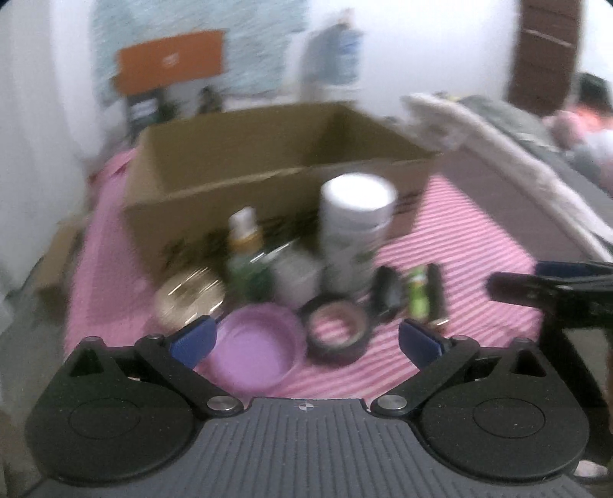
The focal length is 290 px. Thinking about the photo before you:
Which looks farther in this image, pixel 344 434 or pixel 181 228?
pixel 181 228

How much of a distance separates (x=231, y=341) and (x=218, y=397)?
167 mm

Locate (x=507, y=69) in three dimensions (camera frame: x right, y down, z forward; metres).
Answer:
(2.037, -1.874, 1.951)

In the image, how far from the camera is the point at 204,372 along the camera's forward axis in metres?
0.204

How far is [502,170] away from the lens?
0.538m

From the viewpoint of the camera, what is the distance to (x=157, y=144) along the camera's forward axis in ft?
1.087

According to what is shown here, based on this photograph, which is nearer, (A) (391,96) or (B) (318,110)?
(B) (318,110)

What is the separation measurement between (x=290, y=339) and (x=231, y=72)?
174.6 cm

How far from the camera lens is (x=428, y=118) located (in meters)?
0.721

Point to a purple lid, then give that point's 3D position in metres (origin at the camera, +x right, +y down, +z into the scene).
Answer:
(253, 351), at (-0.044, 0.079, 0.218)

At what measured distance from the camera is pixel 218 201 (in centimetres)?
20.8

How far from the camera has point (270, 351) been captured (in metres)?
0.219

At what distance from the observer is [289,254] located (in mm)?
242

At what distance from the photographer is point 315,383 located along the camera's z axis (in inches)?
8.03

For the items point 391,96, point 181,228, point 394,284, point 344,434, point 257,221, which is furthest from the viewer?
point 391,96

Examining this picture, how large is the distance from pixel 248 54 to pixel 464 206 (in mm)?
1626

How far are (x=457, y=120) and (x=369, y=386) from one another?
0.698 meters

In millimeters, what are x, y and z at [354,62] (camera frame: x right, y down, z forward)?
(287, -1177, 1479)
